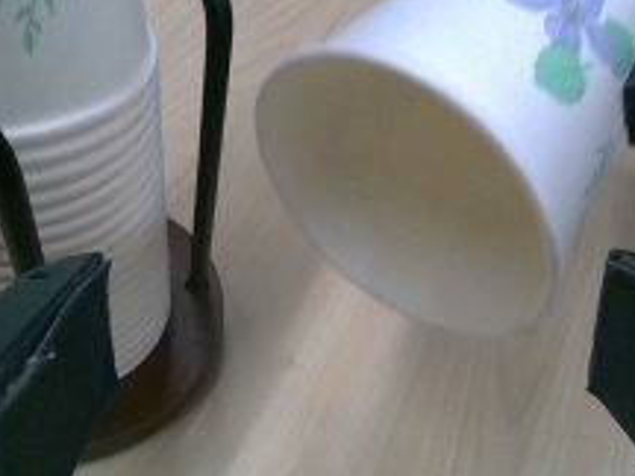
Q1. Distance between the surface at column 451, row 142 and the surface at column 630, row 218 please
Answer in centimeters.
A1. Approx. 26.2 cm.

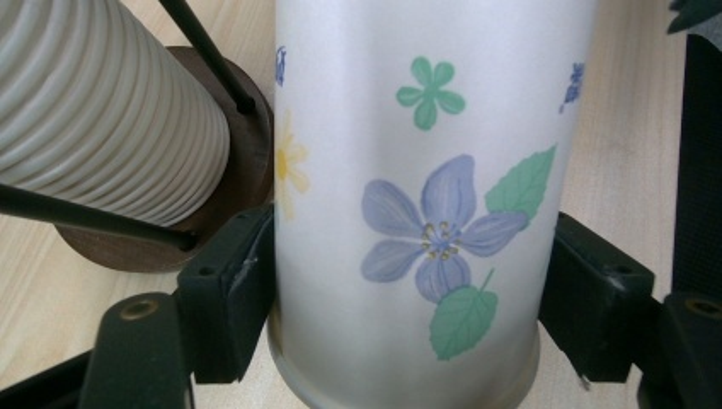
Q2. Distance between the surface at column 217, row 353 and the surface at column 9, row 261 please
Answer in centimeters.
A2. Approx. 17.0 cm.

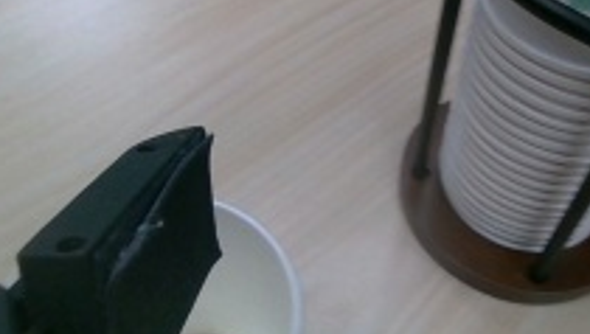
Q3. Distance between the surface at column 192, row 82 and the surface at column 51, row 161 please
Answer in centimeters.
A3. Approx. 7.2 cm.

